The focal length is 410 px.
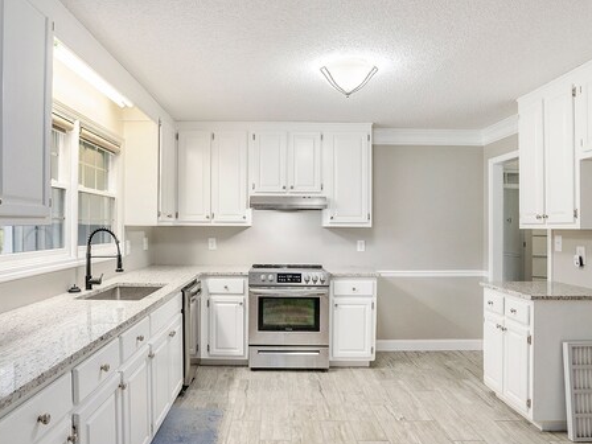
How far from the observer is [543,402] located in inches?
108

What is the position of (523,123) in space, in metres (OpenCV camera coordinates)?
(1.83, -0.79, 3.32)

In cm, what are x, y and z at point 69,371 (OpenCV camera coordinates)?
(-78, 52, 140)

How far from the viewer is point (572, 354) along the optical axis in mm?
2702

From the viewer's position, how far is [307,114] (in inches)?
154

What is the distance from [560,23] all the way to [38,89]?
8.29 feet

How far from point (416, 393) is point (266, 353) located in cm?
134

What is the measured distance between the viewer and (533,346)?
8.98ft

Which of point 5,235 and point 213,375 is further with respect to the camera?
point 213,375

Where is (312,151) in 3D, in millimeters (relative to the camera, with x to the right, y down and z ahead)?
(166, -728, 4194)

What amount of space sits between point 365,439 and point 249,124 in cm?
298

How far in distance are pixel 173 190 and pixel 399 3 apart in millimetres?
2814

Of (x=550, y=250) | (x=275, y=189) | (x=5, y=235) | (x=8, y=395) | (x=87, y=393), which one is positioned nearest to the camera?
(x=8, y=395)

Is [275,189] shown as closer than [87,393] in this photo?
No

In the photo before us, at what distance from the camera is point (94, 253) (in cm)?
314

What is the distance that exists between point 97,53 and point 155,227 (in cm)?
238

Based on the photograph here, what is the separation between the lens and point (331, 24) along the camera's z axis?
2136 mm

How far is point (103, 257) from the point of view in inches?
122

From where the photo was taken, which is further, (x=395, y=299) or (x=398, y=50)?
(x=395, y=299)

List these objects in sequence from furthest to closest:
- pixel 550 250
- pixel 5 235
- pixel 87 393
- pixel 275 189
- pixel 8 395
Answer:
pixel 275 189
pixel 550 250
pixel 5 235
pixel 87 393
pixel 8 395

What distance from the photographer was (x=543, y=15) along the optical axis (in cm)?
205

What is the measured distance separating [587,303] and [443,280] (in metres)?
1.86

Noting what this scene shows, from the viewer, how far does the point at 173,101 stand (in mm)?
3494
